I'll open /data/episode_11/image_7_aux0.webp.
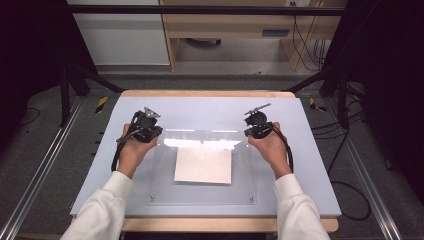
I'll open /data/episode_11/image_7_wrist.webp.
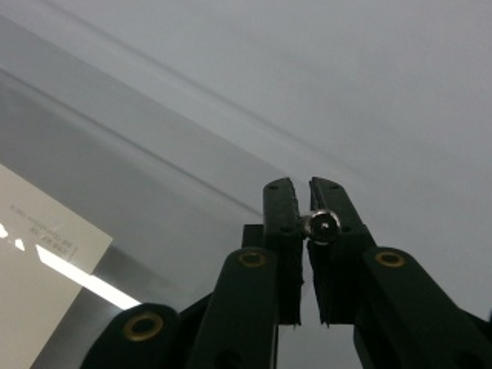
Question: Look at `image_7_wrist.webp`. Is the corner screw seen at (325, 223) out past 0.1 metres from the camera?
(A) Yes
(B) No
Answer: B

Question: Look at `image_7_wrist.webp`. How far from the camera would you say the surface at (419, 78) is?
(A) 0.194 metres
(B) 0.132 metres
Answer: A

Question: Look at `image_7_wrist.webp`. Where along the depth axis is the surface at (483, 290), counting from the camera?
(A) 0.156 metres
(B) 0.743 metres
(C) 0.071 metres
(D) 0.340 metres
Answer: A

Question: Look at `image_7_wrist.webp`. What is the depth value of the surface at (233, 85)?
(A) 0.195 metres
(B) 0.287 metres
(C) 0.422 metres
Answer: A

